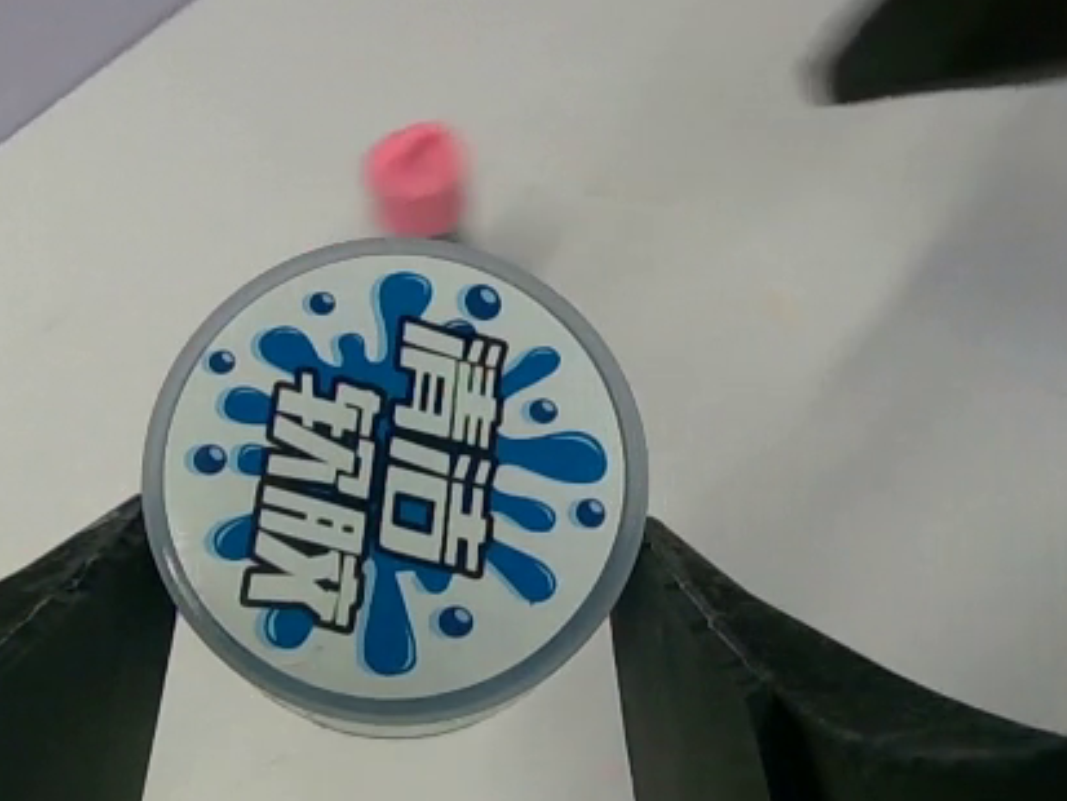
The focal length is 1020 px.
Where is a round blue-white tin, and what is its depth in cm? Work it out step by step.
Pixel: (399, 466)
Edges: (220, 656), (569, 307)
Apparent size = sqrt((569 - 220)**2 + (656 - 307)**2) = 494 px
Actual size ~ 6.2 cm
Depth = focal length * actual size / apparent size = 1020 * 6.2 / 494 = 12.8 cm
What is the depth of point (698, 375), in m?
0.500
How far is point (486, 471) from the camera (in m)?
0.127
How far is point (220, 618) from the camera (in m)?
0.119
